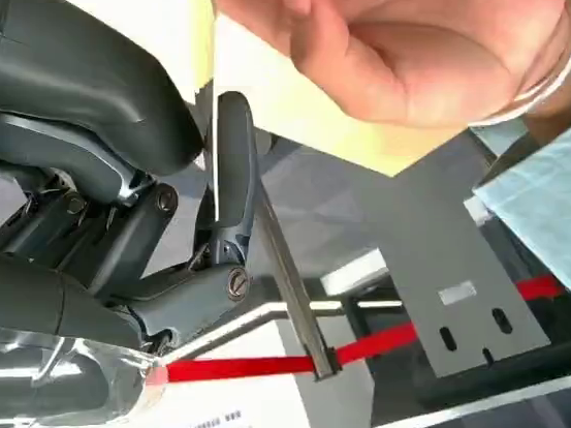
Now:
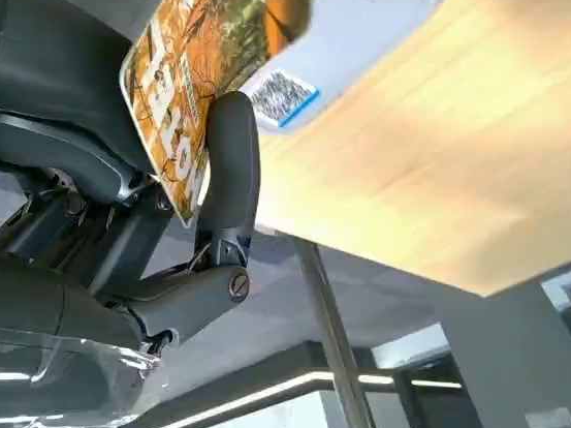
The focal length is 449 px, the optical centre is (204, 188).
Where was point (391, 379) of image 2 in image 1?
[340, 304]
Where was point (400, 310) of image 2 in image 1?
[343, 239]
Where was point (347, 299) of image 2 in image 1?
[294, 232]
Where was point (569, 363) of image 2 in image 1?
[473, 245]
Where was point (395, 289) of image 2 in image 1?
[338, 219]
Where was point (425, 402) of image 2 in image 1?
[371, 321]
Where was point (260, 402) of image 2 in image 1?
[224, 337]
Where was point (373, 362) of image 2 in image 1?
[322, 290]
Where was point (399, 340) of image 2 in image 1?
[344, 268]
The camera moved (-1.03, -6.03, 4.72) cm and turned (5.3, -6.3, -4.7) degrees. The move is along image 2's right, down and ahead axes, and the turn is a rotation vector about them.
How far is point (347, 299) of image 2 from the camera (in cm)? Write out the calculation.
Same point in image 1: (294, 232)
Lens distortion: small
Without the rotation = (294, 232) rotated by (-5.3, 6.3, 4.7) degrees = (343, 286)
Shift in y = 286 − 299 = -13 px
Pixels from centre = 286 − 188 = 98 px
Depth = (focal length × move down − pixels from centre × move ahead) / shift = (449 × (-6.03) − 98 × 4.72) / (-13) = (-2707.47 − 462.56) / (-13) = -3170.03 / (-13) = 243.8 cm
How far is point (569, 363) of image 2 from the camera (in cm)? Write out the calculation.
Same point in image 1: (473, 245)
Lens distortion: small
Without the rotation = (473, 245) rotated by (-5.3, 6.3, 4.7) degrees = (543, 320)
Shift in y = 320 − 363 = -43 px
Pixels from centre = 320 − 188 = 132 px
Depth = (focal length × move down − pixels from centre × move ahead) / shift = (449 × (-6.03) − 132 × 4.72) / (-43) = (-2707.47 − 623.04) / (-43) = -3330.51 / (-43) = 77.5 cm
